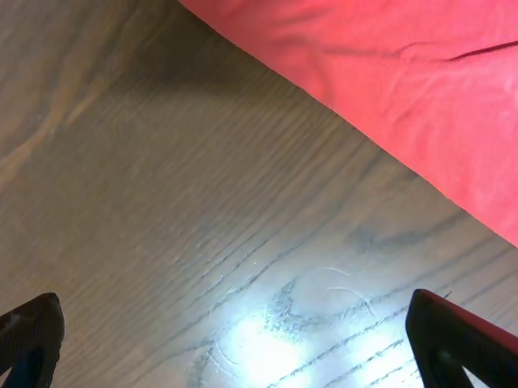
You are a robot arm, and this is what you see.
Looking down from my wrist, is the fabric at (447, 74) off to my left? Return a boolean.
false
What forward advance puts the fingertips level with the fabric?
5.9 in
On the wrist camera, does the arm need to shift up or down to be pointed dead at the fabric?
up
